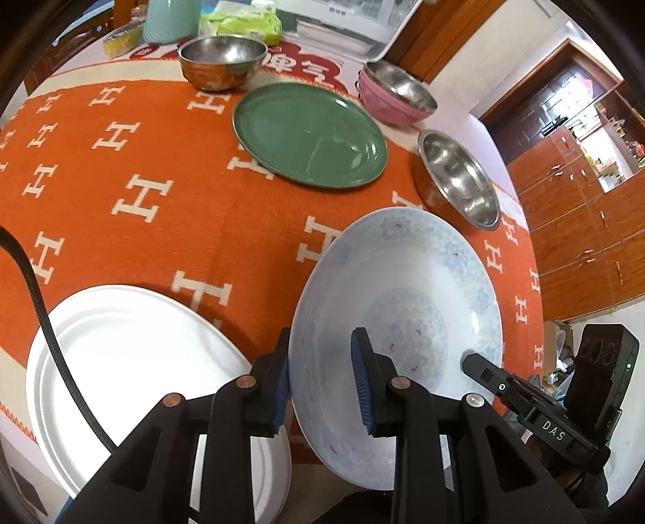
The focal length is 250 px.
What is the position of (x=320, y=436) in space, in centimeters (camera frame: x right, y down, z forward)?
(0.0, 7.5, 9.6)

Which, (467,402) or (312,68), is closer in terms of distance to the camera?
(467,402)

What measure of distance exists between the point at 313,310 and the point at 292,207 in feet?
0.40

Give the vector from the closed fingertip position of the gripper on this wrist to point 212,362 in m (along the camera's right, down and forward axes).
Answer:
(-0.068, 0.021, 0.008)

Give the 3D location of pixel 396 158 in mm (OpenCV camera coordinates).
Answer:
(99, -150, 290)

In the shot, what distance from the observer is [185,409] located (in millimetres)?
64

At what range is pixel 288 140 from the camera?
23.1 cm

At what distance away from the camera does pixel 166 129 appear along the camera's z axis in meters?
0.19

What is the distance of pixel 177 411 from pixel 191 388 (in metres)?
0.10

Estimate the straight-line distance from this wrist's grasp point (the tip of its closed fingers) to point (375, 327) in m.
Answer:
0.04

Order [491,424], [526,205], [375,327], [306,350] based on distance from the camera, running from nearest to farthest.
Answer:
[491,424]
[306,350]
[375,327]
[526,205]

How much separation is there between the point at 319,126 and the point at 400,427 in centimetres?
28.9

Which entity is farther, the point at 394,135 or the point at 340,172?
the point at 394,135

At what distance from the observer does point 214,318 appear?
0.541 ft

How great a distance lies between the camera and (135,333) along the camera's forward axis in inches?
5.14

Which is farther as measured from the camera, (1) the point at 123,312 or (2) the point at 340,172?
(2) the point at 340,172

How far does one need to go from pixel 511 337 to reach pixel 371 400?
34.0cm

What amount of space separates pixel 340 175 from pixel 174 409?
23.6 cm

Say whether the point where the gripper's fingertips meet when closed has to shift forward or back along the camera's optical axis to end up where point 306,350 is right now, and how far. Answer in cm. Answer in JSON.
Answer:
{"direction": "back", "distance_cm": 1.9}

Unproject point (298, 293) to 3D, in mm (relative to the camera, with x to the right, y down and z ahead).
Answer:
(-17, 16, 193)

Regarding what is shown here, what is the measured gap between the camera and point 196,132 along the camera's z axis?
202 millimetres

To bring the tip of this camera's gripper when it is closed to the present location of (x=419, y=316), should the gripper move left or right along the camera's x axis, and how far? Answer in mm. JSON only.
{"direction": "right", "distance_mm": 69}

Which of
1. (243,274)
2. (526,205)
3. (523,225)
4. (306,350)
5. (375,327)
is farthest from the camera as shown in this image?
(526,205)

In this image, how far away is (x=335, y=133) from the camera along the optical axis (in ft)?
0.84

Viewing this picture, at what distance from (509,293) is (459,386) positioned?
0.24 metres

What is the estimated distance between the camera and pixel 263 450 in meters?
0.13

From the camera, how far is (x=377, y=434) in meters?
0.06
